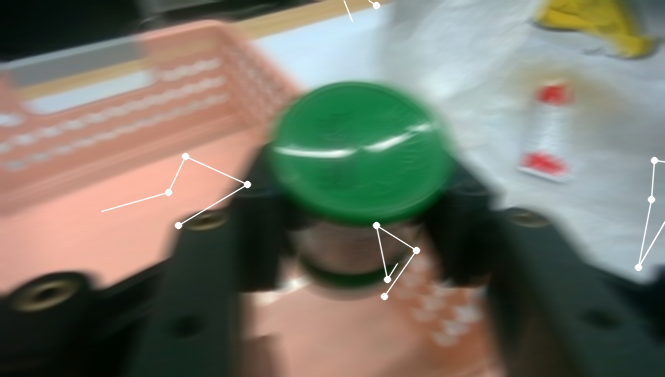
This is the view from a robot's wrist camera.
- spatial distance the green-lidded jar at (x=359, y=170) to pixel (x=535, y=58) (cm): 41.9
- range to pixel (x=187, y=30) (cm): 25.1
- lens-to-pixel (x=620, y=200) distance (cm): 26.2
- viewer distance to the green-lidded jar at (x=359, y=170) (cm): 6.7
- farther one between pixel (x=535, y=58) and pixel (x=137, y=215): pixel (x=535, y=58)
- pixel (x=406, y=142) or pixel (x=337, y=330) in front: pixel (x=406, y=142)
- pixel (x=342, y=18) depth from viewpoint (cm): 45.7
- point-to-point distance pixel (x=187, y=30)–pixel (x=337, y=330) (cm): 23.4
